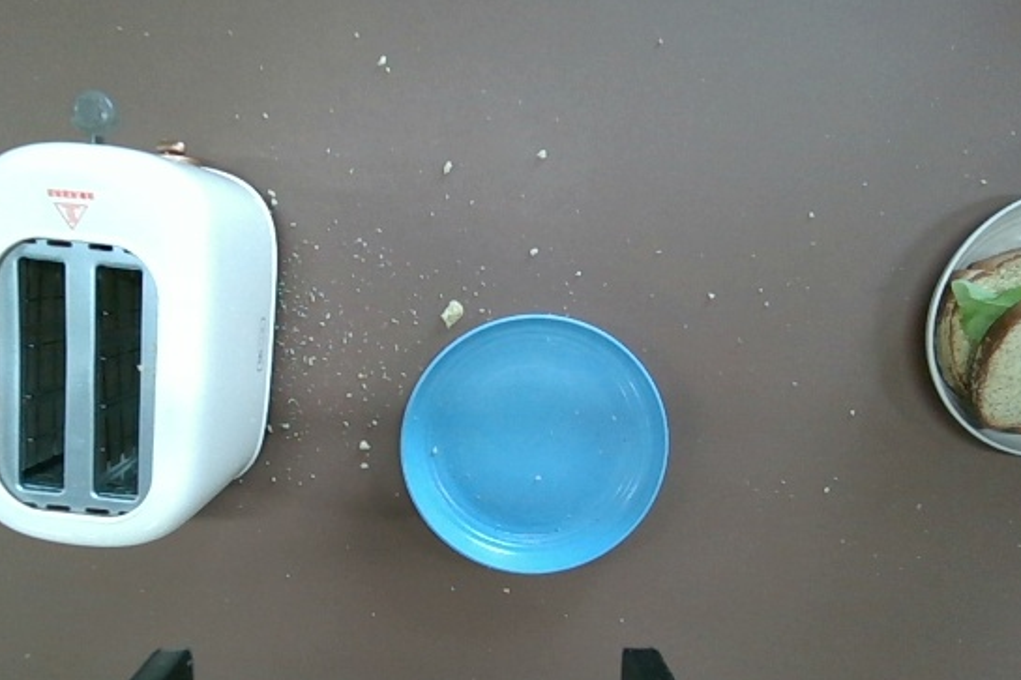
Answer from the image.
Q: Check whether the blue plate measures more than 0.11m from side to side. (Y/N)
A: Y
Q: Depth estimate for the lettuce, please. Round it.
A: 0.51m
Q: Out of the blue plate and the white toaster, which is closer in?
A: The white toaster
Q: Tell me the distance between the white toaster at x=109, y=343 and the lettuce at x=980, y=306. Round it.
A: 0.58m
